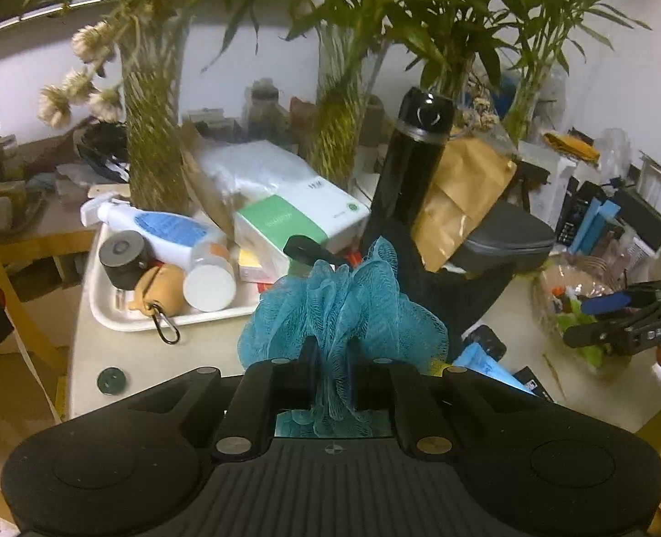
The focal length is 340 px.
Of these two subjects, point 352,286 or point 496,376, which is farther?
point 496,376

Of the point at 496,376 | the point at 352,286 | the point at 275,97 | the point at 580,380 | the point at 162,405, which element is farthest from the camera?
the point at 275,97

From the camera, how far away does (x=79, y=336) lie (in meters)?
0.283

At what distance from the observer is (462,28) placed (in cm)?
41.3

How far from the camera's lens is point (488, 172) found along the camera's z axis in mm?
411

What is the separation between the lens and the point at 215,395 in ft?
0.281

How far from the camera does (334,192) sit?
1.324 feet

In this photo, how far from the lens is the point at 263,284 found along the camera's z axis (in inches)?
15.30

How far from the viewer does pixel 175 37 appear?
0.975 ft

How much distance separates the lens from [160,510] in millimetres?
39

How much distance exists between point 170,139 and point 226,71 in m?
0.537

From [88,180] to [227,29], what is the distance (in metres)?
0.381

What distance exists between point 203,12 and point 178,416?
96.1 centimetres

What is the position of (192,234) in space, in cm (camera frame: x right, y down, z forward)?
(-16.3, -4.1, 37.5)

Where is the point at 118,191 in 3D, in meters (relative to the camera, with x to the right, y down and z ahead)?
(-0.339, -0.122, 0.451)

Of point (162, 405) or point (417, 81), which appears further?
point (417, 81)

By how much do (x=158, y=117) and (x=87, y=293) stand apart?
23.3 cm

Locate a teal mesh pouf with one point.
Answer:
(343, 309)
